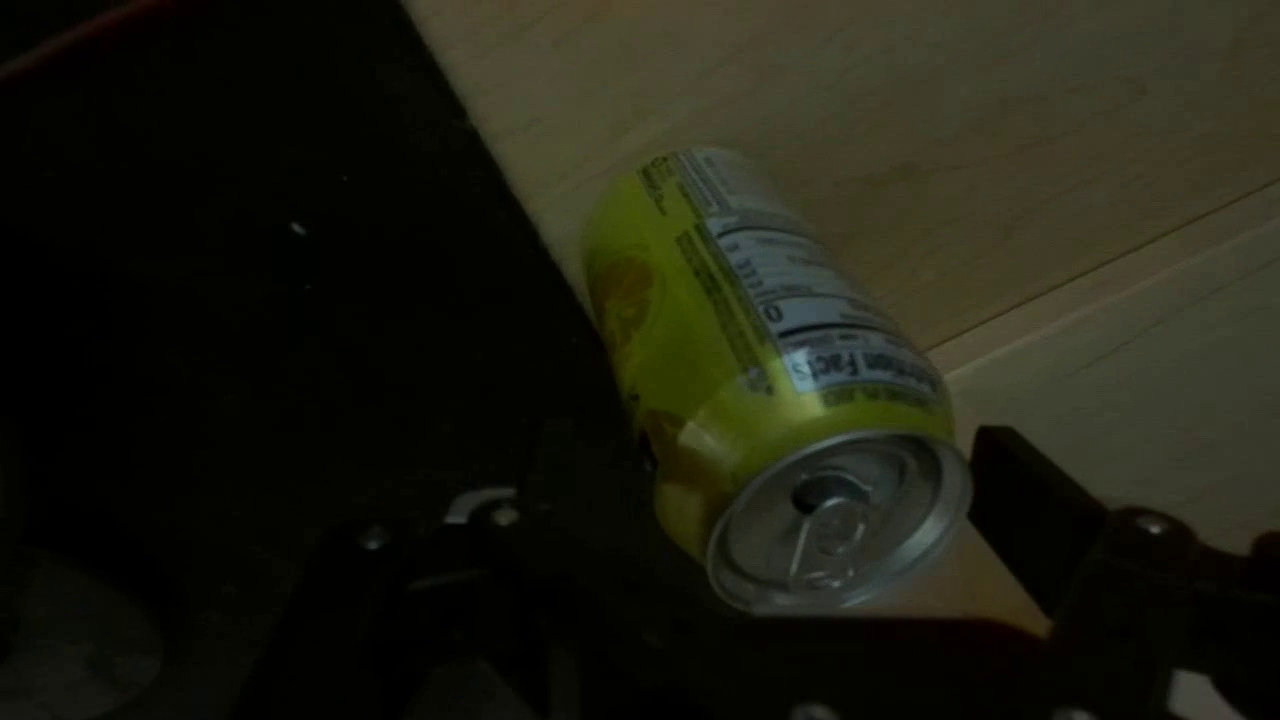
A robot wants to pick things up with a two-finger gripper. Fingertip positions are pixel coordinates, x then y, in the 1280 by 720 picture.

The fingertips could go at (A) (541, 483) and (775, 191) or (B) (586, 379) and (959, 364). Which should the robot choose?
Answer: B

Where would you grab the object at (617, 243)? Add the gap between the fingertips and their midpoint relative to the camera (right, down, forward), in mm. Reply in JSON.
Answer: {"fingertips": [[594, 492], [958, 314]], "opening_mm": 88, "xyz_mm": [28, 9, 162]}

